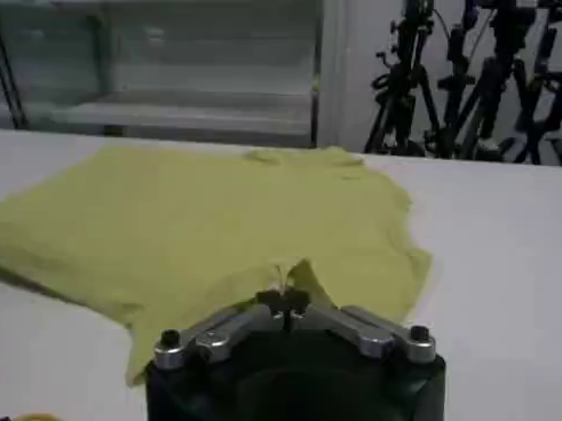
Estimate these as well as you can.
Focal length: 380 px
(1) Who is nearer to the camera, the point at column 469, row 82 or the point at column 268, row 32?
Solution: point at column 469, row 82
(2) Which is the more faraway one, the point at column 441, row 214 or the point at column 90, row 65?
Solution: point at column 90, row 65
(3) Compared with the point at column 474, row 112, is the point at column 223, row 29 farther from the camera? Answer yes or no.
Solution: Yes.
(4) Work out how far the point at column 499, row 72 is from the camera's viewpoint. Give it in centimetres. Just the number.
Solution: 108.7
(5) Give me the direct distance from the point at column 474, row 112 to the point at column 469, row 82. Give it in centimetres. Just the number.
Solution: 10.7
